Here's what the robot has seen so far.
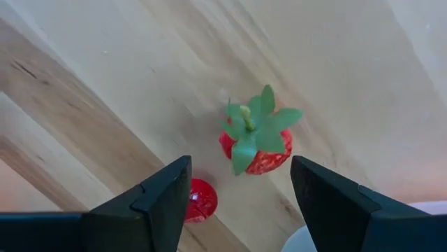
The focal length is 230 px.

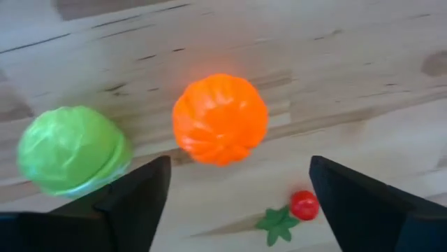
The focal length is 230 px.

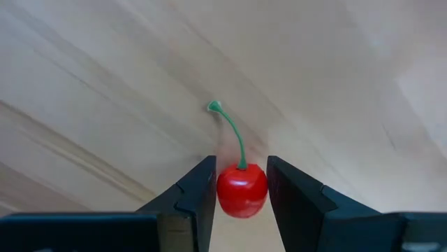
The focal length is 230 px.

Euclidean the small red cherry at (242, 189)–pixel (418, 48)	10 cm
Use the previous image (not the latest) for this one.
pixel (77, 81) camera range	12 cm
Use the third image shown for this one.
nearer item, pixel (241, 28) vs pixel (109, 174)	Pixel (241, 28)
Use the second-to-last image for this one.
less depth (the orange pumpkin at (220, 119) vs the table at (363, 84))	The orange pumpkin
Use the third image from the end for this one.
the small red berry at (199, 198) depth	12 cm
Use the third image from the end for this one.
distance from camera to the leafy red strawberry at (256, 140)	9 cm
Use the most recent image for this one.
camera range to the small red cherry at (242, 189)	10 cm
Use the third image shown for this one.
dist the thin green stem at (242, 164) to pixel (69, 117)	8 cm
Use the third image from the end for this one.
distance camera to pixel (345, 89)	11 cm
